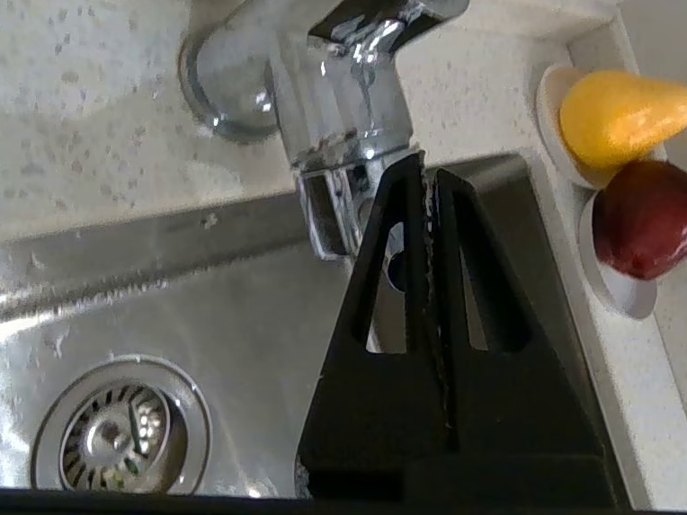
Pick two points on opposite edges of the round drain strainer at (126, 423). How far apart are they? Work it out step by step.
True size: about 10.6 cm
Edges: (45, 420), (207, 427)
Size in the image = sqrt((207 - 45)^2 + (427 - 420)^2) = 162 px
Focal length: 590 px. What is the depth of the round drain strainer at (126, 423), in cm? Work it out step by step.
Depth = focal length * true size / size in the image = 590 * 10.6 / 162 = 38.6 cm
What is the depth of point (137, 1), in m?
0.231
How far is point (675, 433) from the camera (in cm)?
47.3
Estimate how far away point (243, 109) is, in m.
0.239
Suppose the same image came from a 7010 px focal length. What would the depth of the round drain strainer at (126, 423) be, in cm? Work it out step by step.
Depth = focal length * true size / size in the image = 7010 * 10.6 / 162 = 458.7 cm
